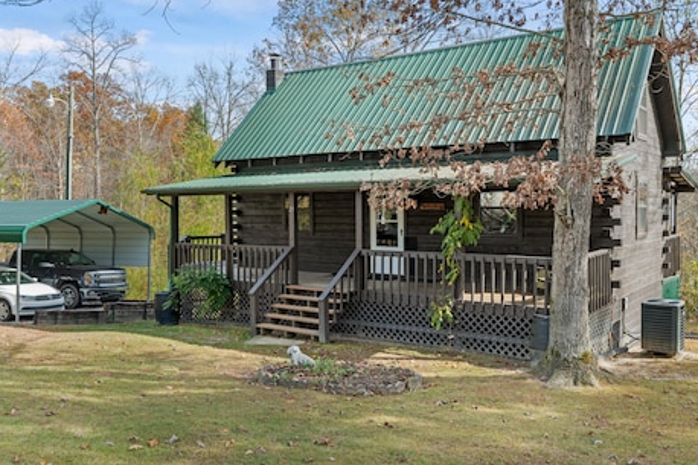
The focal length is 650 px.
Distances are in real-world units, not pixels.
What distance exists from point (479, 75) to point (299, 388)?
5218 mm

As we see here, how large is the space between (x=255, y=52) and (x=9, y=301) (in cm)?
2268

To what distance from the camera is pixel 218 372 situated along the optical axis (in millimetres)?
10290

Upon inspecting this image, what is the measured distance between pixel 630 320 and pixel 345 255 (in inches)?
275

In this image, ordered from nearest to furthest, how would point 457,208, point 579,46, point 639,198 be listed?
point 579,46 < point 457,208 < point 639,198

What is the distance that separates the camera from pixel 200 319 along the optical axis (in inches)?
617

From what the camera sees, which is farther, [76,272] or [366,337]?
[76,272]

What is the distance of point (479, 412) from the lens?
25.9 ft

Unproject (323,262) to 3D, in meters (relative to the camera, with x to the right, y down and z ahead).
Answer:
(-0.66, 0.80, 17.29)

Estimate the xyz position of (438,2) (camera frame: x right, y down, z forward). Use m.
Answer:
(1.37, -3.54, 9.93)

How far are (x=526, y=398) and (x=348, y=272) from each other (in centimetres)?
571

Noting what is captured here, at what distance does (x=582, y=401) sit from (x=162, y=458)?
5.51 meters

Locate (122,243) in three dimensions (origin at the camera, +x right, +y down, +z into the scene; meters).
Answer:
(-7.44, 0.34, 21.63)

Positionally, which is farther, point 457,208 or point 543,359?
point 457,208

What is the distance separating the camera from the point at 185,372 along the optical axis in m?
10.2

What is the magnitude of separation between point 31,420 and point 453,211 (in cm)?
885

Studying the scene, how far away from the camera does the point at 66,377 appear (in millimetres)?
9483

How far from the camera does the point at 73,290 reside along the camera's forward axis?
2018cm

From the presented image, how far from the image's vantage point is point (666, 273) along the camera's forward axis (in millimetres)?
18426

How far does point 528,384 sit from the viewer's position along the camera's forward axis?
952cm

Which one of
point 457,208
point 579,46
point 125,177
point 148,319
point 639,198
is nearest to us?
point 579,46

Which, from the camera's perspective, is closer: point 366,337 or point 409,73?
point 366,337

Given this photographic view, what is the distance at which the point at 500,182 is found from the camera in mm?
9291
